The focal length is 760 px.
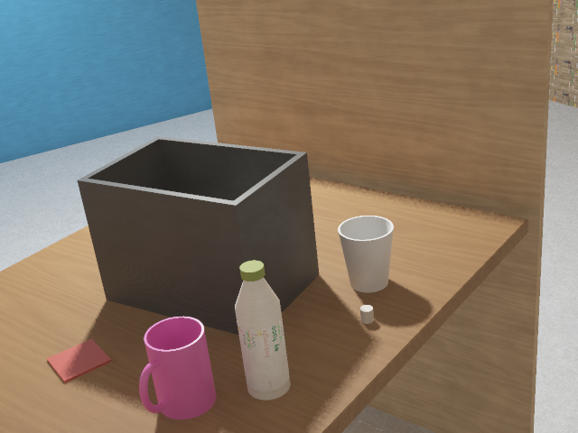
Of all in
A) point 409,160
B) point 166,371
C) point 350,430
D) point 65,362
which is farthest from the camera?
point 350,430

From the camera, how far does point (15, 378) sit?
1089 millimetres

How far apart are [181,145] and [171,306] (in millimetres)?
281

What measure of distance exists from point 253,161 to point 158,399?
1.382 ft

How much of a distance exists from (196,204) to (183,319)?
16.8cm

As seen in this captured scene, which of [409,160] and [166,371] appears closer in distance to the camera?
[166,371]

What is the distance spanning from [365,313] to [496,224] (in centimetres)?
38.2

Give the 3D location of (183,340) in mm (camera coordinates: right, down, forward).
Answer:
(-141, 166, 1007)

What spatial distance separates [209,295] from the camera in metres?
1.128

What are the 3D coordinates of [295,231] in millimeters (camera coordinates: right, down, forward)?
(10, 23, 1177)

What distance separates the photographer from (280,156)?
118.8cm

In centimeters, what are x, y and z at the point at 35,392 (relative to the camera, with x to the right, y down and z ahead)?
(-35.6, 24.8, 105.3)

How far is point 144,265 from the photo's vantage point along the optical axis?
1.175m

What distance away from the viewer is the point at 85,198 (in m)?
1.177

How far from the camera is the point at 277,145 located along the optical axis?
171.1cm

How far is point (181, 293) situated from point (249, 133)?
0.672 metres

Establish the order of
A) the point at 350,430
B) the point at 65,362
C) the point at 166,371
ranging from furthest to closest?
the point at 350,430
the point at 65,362
the point at 166,371

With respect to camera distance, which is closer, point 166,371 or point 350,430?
point 166,371

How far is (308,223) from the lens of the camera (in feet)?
3.968

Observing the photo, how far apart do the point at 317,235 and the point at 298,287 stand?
0.204 metres

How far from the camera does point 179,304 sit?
1.172 m

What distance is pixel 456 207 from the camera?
4.726 ft

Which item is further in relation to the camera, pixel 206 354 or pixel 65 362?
pixel 65 362
